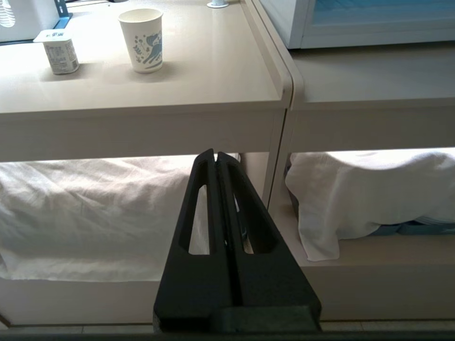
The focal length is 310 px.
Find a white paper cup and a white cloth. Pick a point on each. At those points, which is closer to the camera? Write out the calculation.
White paper cup: at (141, 20), depth ~ 50.7 cm
White cloth: at (366, 190), depth ~ 72.7 cm
Comparison: 50.7 < 72.7
Closer: white paper cup
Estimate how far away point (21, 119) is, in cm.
46.5
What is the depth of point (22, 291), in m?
0.885
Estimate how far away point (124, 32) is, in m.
0.488
